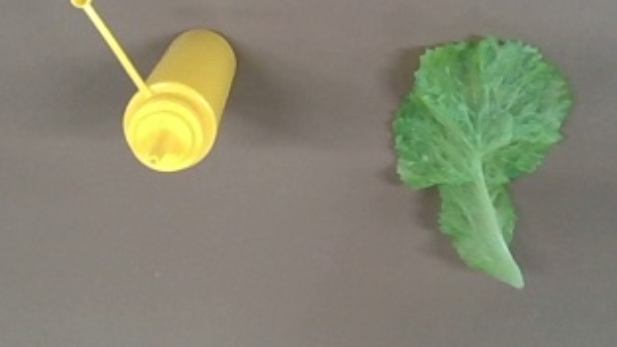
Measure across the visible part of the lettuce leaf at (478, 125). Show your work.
True size ≈ 13.9 cm
Edges: (449, 236), (502, 40)
Size in the image = √((502 - 449)² + (236 - 40)²) = 203 px
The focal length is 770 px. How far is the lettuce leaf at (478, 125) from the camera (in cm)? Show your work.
Depth = focal length · true size / size in the image = 770 · 13.9 / 203 = 52.7 cm
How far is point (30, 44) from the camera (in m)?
0.519
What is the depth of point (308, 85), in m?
0.524
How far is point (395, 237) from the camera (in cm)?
55.9
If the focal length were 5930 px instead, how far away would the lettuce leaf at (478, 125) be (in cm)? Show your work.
Depth = focal length · true size / size in the image = 5930 · 13.9 / 203 = 406.0 cm
